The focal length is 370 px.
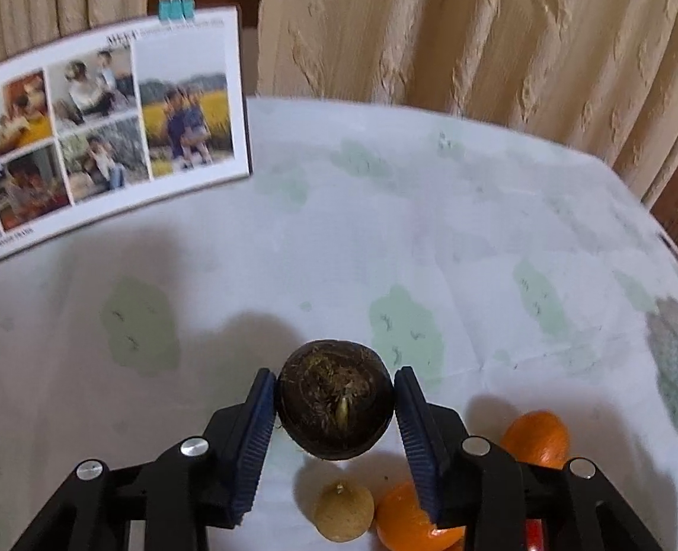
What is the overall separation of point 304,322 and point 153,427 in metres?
0.10

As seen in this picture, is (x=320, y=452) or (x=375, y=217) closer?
(x=320, y=452)

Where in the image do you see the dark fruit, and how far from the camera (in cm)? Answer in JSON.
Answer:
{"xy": [335, 407], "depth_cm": 10.6}

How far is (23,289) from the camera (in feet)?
0.60

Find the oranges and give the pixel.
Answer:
(413, 513)

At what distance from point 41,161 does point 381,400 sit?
0.27 meters

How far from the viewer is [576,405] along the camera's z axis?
192 millimetres

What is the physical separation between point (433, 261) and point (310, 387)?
17.2 cm

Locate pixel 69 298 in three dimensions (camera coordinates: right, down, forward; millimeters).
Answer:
(-173, 14, 186)

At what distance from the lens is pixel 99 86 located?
187mm

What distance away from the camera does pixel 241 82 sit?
0.25 metres

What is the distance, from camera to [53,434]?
13.1cm

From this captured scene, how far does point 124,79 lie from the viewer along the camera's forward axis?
196 millimetres

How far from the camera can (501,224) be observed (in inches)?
11.97

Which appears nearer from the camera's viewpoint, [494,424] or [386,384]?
[386,384]

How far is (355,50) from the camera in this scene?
0.50 m

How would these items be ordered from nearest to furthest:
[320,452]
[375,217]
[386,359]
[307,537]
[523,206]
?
[320,452], [307,537], [386,359], [375,217], [523,206]

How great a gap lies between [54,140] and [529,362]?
35.9 centimetres

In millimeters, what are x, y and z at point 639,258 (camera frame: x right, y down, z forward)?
(364, -23, 329)

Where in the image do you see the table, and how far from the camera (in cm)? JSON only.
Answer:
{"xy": [339, 249], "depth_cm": 25.0}
